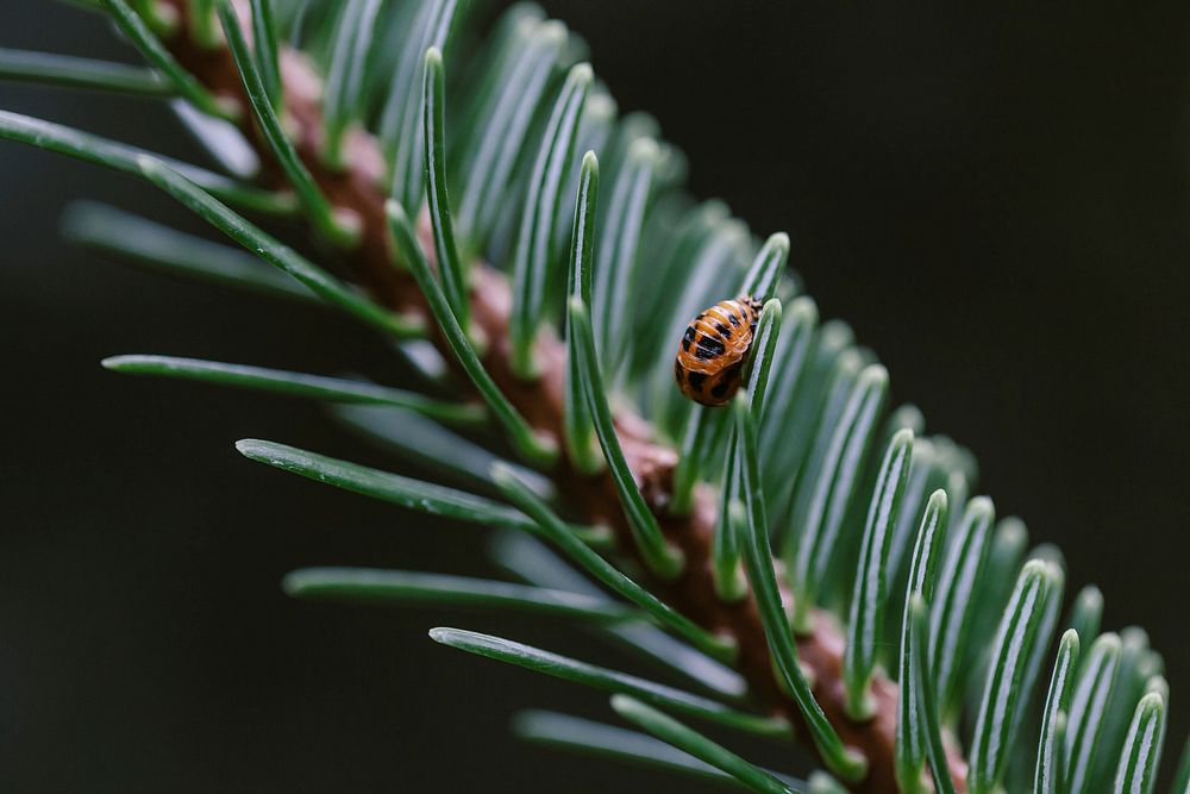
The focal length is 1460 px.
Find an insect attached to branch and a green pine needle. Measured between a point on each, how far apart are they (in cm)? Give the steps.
Insect attached to branch: pixel (716, 350), depth ≈ 8.0 cm
Green pine needle: pixel (775, 608), depth ≈ 7.1 cm
Difference in the image plane ≈ 1.3 cm
Depth difference = 8.0 - 7.1 = 0.9 cm
Distance = √(difference in the image plane² + depth difference²) = √(1.3² + 0.9²) = 1.6 cm
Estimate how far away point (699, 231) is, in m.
0.099
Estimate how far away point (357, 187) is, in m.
0.088
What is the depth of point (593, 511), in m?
0.084
